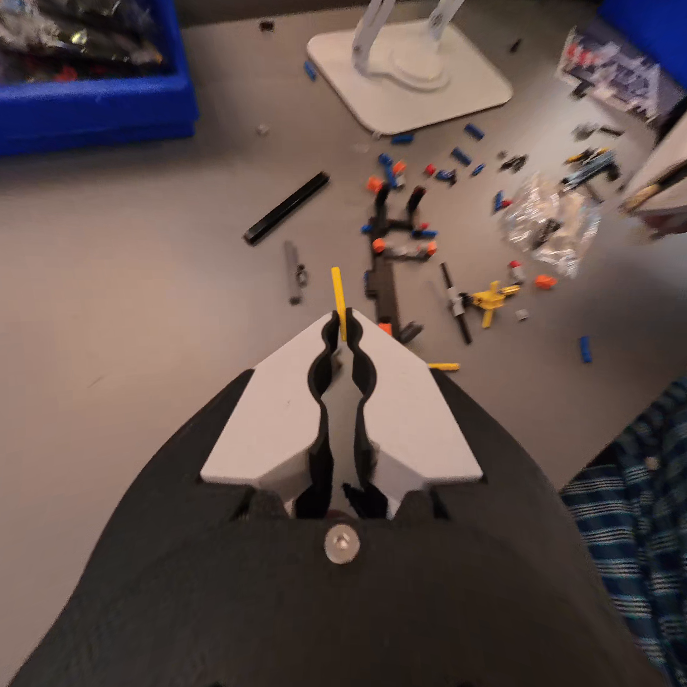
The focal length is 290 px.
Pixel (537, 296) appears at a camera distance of 27 cm.
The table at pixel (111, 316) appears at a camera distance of 20 cm.
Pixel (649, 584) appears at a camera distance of 20 cm.
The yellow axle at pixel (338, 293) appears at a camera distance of 15 cm.
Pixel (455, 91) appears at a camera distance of 35 cm.
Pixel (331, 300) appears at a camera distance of 24 cm.
